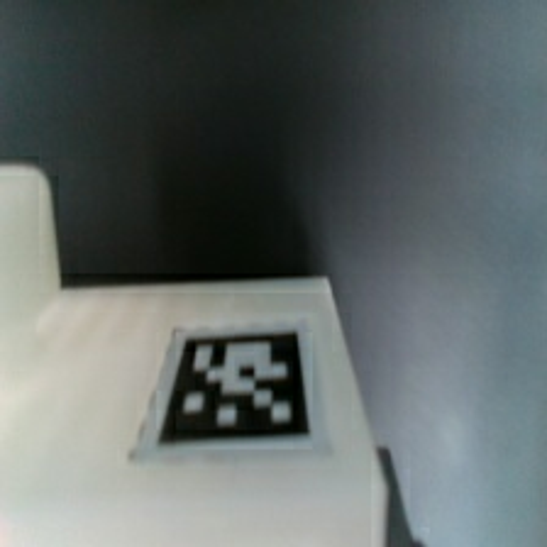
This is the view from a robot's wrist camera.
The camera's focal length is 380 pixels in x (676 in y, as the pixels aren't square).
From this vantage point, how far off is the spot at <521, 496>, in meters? 0.12 meters
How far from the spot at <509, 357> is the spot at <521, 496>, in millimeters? 27 millimeters
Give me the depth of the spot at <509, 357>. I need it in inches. 4 inches
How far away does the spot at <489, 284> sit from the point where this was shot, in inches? 4 inches
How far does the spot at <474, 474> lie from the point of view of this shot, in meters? 0.12 meters
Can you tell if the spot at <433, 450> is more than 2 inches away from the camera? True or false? True
